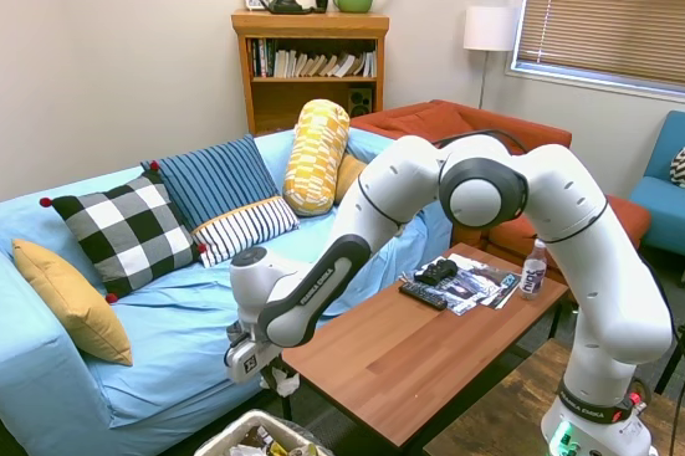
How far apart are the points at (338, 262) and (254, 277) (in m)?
0.188
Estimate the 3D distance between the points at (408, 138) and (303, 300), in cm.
30.7
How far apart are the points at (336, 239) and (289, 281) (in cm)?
15.0
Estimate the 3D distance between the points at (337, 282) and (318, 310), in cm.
6.1
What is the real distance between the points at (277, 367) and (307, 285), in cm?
33.5
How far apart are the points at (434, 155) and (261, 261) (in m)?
0.359
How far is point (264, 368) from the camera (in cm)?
105.0
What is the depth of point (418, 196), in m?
0.772
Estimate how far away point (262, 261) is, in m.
0.891
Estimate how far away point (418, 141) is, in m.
0.747
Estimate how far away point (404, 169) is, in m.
0.746
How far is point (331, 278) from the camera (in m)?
0.806
